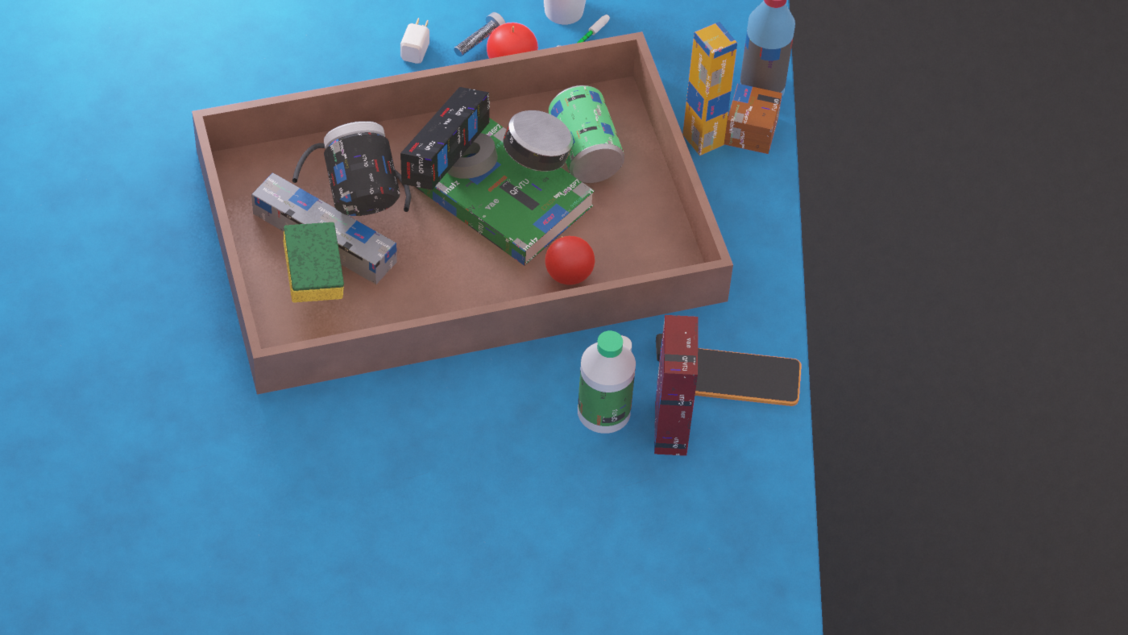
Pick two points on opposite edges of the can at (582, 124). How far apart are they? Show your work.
True size ≈ 12.8 cm
Edges: (570, 87), (602, 180)
Size in pixels = √((602 - 570)² + (180 - 87)²) = 98 px
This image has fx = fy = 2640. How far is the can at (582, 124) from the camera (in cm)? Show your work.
Distance from the camera = focal length × true size / size in pixels = 2640 × 12.8 / 98 = 344.8 cm
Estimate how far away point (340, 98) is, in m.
3.413
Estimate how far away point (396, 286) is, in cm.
330.9
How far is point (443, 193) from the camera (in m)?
3.365
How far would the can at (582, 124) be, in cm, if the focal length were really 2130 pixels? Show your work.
Distance from the camera = focal length × true size / size in pixels = 2130 × 12.8 / 98 = 278.2 cm
